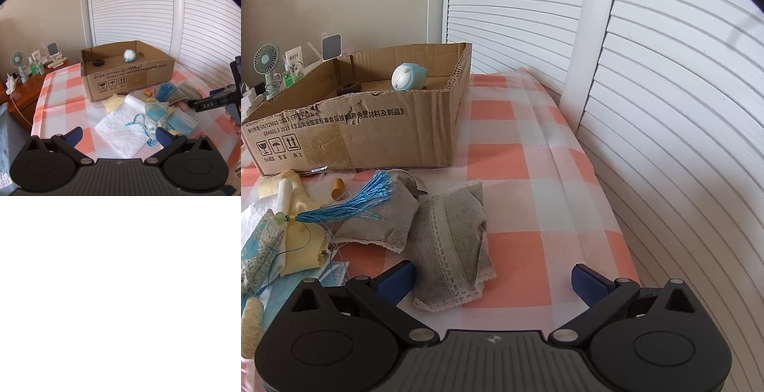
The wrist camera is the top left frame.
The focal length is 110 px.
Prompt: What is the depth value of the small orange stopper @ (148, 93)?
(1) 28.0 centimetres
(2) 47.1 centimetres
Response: 1

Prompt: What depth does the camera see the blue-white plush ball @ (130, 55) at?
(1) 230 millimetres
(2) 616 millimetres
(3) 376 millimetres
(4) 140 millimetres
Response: 3

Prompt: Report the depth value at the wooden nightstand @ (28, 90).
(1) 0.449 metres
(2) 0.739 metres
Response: 1

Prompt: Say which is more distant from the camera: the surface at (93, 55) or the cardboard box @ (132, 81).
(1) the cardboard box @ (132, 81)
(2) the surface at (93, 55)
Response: 2

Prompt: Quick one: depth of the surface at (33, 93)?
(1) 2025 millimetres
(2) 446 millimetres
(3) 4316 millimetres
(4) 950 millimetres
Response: 2

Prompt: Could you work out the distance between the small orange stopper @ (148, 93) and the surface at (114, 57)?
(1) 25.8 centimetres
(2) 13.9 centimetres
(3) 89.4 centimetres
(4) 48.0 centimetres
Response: 1

